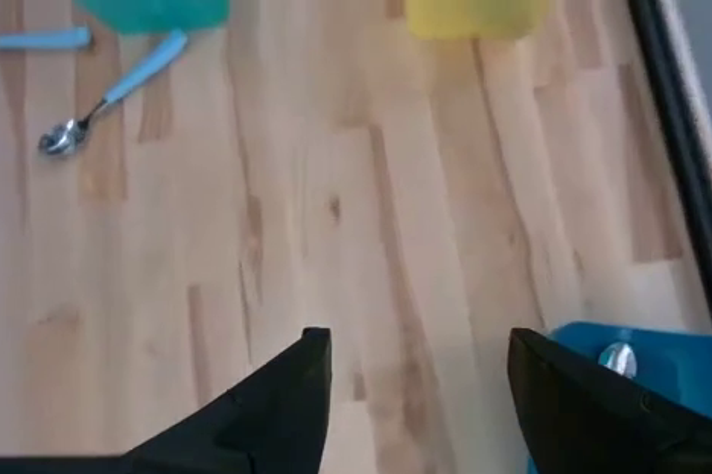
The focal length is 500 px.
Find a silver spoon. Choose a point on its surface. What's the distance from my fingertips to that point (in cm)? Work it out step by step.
Where the fingertips would meet: at (433, 353), depth ≈ 10.9 cm
Silver spoon: at (64, 137), depth ≈ 41.3 cm
Ahead = object depth - fingertip depth = 41.3 - 10.9 = 30.4 cm
Right of the fingertips ≈ -28.0 cm
Down from the fingertips ≈ -13.0 cm
Straight-line distance = √(ahead² + right² + down²) = √(30.4² + (-28.0)² + (-13.0)²) = 43.3 cm
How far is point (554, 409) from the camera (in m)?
0.09
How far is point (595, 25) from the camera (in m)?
0.43
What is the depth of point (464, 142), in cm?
41.2
